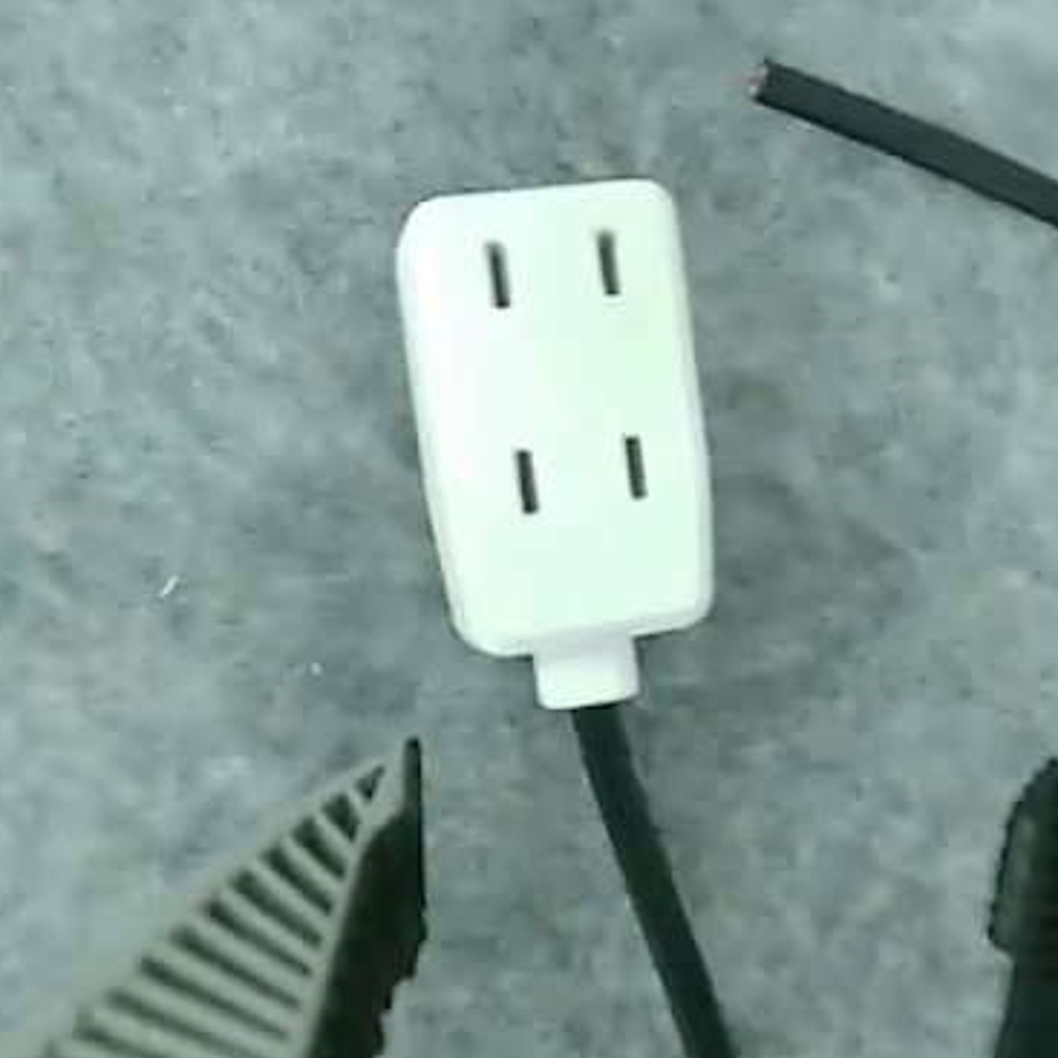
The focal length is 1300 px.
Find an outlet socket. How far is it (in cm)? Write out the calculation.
Pixel: (554, 416)
Endpoints: (529, 188), (595, 700)
Size in the image = √((595 - 529)² + (700 - 188)²) = 516 px
Actual size ≈ 5.7 cm
Distance = focal length · actual size / size in the image = 1300 · 5.7 / 516 = 14.4 cm
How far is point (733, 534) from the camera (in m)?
0.165
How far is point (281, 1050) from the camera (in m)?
0.087
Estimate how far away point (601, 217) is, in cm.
14.2
